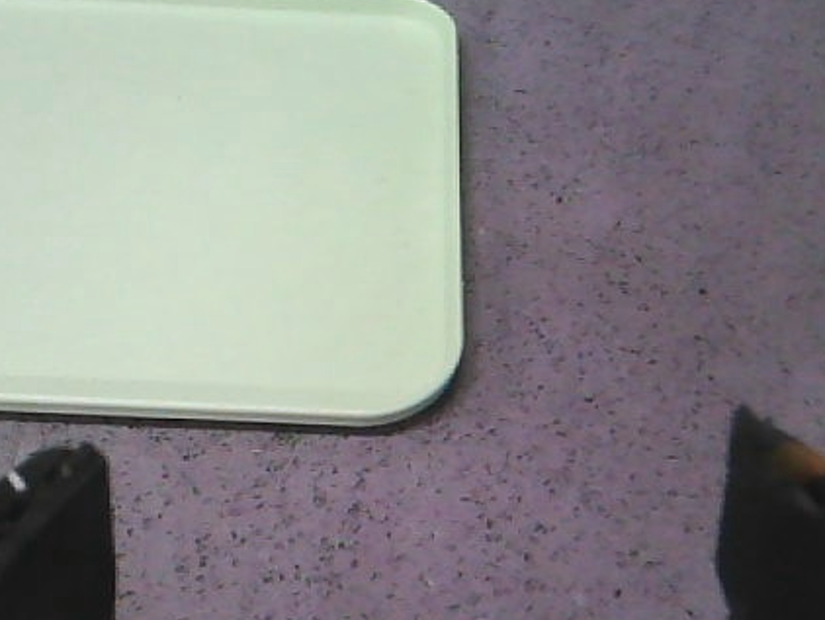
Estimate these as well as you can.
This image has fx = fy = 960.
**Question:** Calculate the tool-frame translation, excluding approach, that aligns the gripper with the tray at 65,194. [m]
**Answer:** left by 0.137 meters and down by 0.047 meters

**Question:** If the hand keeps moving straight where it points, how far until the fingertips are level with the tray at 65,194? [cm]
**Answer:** 27.4 centimeters

